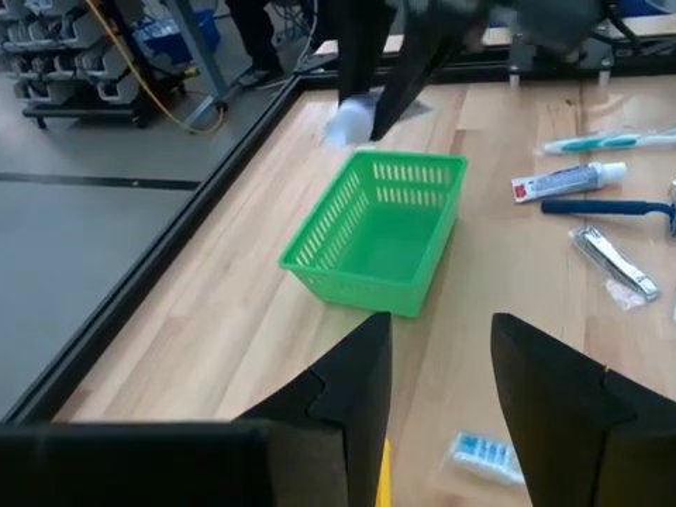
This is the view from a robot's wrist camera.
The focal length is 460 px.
1. Using the toiletry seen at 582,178 as the anchor, say whether the basket seen at 362,254 is right or left of it in the image.
Left
2. Would the gripper's fingertips be past the toiletry after a 200 mm push forward? Reply YES or NO.
NO
3. Does forward motion of 100 mm put the gripper's fingertips on the far side of the point level with the basket seen at 362,254? Reply YES or NO.
NO
